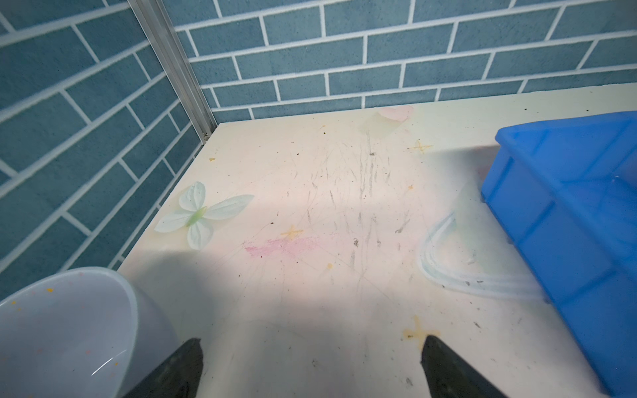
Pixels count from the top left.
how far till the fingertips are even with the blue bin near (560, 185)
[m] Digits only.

0.070

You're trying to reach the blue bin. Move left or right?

right

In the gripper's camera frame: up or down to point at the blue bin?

up

